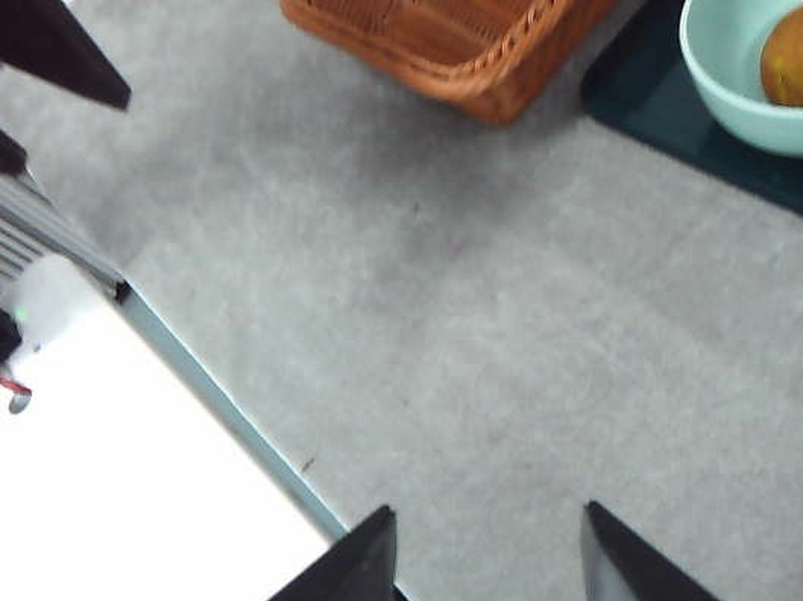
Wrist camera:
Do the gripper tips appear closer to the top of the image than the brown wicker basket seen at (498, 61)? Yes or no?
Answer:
No
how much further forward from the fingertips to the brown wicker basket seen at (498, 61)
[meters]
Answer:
0.268 meters
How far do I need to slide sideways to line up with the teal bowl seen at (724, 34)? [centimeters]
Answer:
Right 11.5 centimeters
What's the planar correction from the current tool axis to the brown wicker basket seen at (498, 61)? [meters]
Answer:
Right 0.006 meters and up 0.088 meters
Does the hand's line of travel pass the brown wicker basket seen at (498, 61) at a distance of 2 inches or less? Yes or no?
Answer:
No
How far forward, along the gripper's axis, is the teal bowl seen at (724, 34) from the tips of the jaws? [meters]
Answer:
0.262 meters
